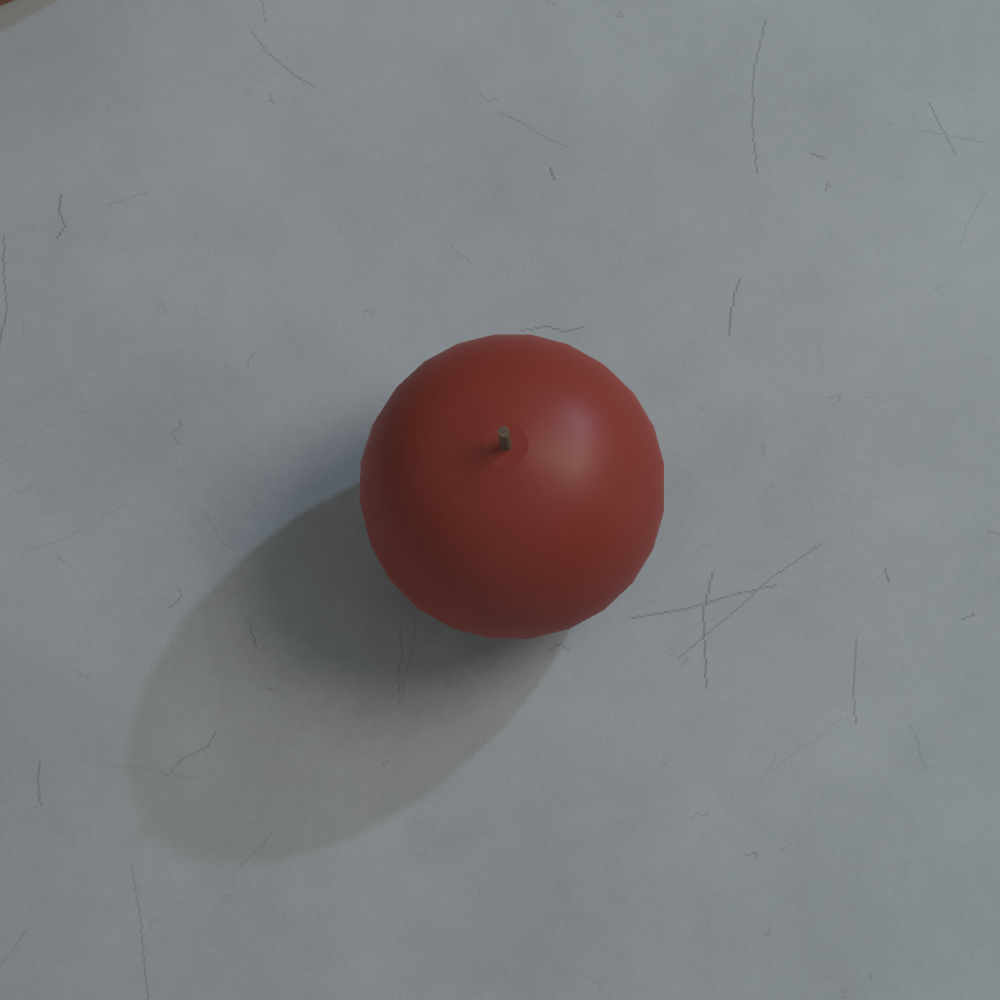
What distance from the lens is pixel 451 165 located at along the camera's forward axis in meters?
0.860

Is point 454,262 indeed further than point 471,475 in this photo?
Yes

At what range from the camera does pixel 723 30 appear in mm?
866

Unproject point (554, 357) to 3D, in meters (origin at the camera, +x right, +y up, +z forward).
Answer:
(0.012, 0.032, 0.786)

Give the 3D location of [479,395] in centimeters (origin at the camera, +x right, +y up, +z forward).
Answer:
(-0.5, 2.3, 77.6)

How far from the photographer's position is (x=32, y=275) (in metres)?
0.857

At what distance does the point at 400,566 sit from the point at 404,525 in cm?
1.2

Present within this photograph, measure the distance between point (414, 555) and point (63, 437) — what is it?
11.2cm

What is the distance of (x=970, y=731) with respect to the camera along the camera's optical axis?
81.4 cm

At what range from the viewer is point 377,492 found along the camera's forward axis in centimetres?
78.5

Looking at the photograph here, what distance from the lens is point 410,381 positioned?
2.597 feet

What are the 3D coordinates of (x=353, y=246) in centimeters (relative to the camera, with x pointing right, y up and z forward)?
(-3.6, 6.2, 85.5)

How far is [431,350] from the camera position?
84.6 cm

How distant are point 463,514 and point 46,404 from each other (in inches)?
5.15

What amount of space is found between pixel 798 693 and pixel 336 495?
12.1 cm

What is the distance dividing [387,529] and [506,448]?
0.036 metres

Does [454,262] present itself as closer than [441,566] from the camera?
No

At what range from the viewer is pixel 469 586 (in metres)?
0.777

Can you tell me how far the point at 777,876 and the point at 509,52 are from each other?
0.217m

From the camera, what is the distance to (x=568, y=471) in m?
0.770
